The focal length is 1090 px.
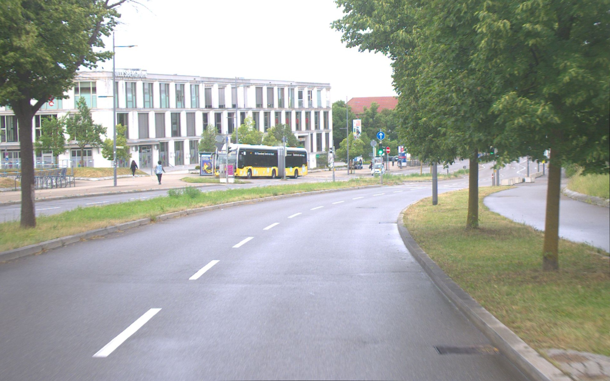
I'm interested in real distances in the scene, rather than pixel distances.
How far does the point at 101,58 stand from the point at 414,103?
744 cm

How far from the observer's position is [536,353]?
8461mm

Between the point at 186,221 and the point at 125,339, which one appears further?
the point at 186,221

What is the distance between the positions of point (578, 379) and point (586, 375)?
0.72ft

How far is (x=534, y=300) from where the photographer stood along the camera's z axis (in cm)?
1171

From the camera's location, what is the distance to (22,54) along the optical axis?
20.8 m

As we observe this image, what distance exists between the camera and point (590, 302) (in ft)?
37.5

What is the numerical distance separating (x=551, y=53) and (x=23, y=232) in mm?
12114

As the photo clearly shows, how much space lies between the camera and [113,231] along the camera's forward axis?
24.0 m

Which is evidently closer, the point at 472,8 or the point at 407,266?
the point at 472,8

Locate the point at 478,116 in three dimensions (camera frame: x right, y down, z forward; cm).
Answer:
(200, -79, 1238)

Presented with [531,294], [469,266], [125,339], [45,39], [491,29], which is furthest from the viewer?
[45,39]

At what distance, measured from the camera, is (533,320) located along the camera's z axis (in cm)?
1023

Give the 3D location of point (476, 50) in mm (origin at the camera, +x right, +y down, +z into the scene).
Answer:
(2080, -1624, 13082)

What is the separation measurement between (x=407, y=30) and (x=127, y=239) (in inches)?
287

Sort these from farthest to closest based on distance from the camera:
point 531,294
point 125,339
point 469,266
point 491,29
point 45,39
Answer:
point 45,39
point 469,266
point 531,294
point 491,29
point 125,339

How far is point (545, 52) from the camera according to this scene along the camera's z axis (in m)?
12.9

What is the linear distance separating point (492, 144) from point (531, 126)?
110 centimetres

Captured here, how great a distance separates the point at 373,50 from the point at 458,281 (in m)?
8.98

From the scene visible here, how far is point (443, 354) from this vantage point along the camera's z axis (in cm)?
921

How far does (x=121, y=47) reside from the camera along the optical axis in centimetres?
2418

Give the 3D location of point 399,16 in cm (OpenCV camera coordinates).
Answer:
(182, -318, 2046)

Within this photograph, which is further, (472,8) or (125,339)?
(472,8)
